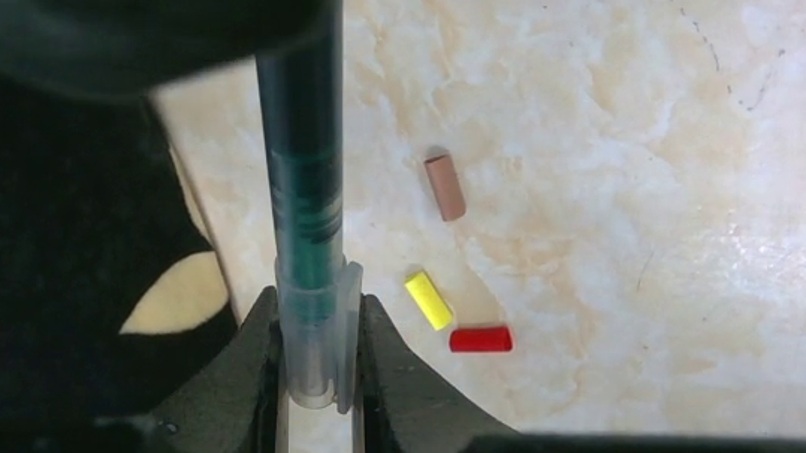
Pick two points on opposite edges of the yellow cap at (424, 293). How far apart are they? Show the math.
True size ≈ 3.1 cm
Opposite edges: (413, 276), (446, 325)
Size in pixels = sqrt((446 - 413)^2 + (325 - 276)^2) = 59 px
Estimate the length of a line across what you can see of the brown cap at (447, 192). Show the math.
True size ≈ 3.1 cm
Opposite edges: (437, 158), (456, 219)
Size in pixels = sqrt((456 - 437)^2 + (219 - 158)^2) = 64 px
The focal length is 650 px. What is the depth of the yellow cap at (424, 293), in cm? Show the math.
Distance from the camera = focal length * true size / size in pixels = 650 * 3.1 / 59 = 34.2 cm
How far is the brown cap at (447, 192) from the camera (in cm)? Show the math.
Distance from the camera = focal length * true size / size in pixels = 650 * 3.1 / 64 = 31.5 cm
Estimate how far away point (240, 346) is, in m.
0.106
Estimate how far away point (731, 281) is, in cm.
26.2
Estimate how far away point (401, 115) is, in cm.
31.2
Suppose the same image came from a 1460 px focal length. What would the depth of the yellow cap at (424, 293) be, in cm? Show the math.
Distance from the camera = focal length * true size / size in pixels = 1460 * 3.1 / 59 = 76.7 cm
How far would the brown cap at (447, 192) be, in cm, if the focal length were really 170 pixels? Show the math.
Distance from the camera = focal length * true size / size in pixels = 170 * 3.1 / 64 = 8.2 cm
